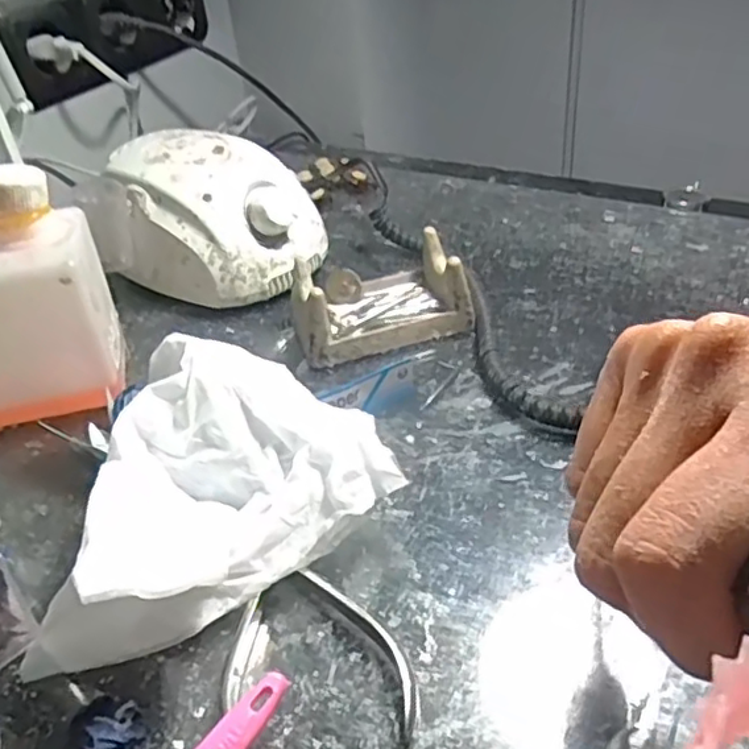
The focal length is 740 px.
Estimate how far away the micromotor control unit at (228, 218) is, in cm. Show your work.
Opposite edges: (128, 224), (325, 225)
True size ≈ 13.0 cm
Apparent size = √((325 − 128)² + (225 − 224)²) = 197 px
Depth = focal length × true size ÷ apparent size = 740 × 13.0 ÷ 197 = 48.8 cm
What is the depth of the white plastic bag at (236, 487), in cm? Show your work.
Opposite edges: (222, 341), (32, 681)
True size ≈ 16.2 cm
Apparent size = √((222 − 32)² + (681 − 341)²) = 389 px
Depth = focal length × true size ÷ apparent size = 740 × 16.2 ÷ 389 = 30.8 cm
